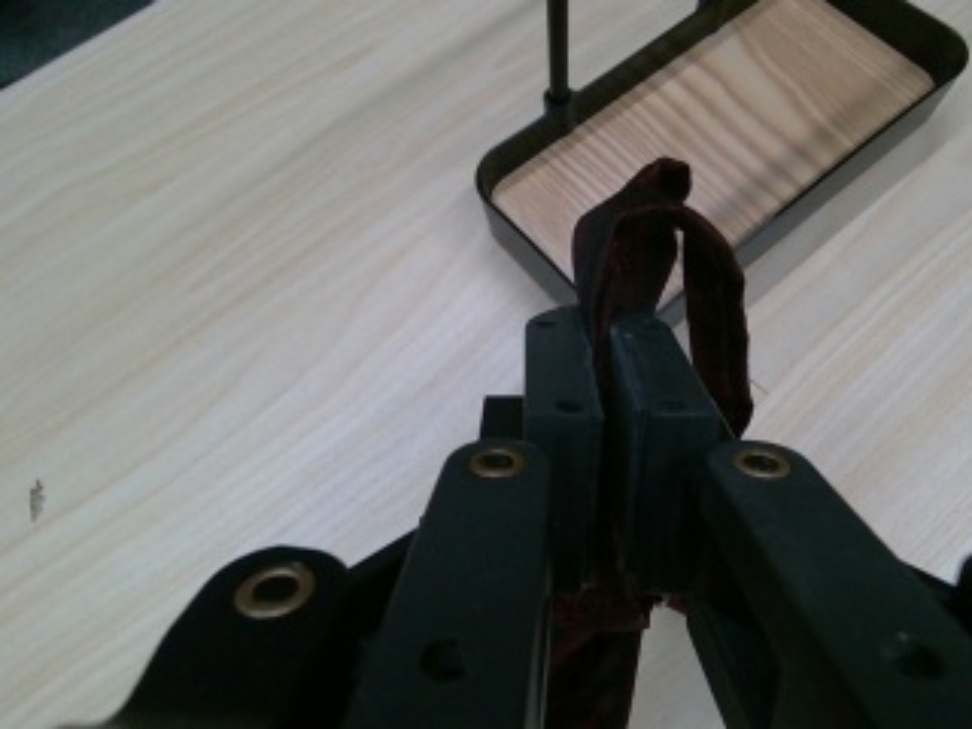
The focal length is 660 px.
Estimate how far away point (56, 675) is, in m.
0.230
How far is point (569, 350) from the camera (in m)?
0.104
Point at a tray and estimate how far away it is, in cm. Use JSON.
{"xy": [782, 86], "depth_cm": 29.5}
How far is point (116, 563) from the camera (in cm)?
24.4
